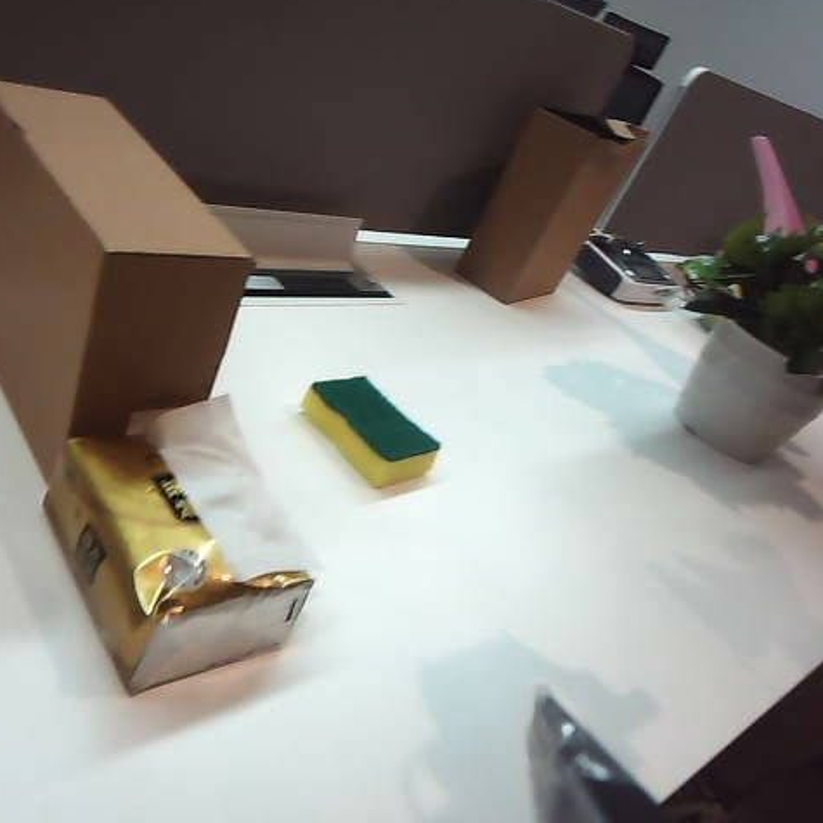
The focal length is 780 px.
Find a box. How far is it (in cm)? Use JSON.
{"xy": [104, 278], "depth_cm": 40.6}
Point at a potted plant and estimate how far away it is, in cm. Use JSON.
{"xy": [763, 380], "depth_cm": 85.7}
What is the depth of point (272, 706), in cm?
42.4
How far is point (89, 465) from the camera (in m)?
0.440
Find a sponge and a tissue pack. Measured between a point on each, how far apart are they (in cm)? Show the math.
Sponge: pixel (382, 442), depth: about 62.5 cm
Tissue pack: pixel (174, 614), depth: about 38.0 cm
Offset across the image: about 14.6 cm
Depth offset = 62.5 - 38.0 = 24.5 cm
Total distance = sqrt(offset across the image^2 + depth offset^2) = sqrt(14.6^2 + 24.5^2) = 28.5 cm
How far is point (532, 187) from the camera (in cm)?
103.4
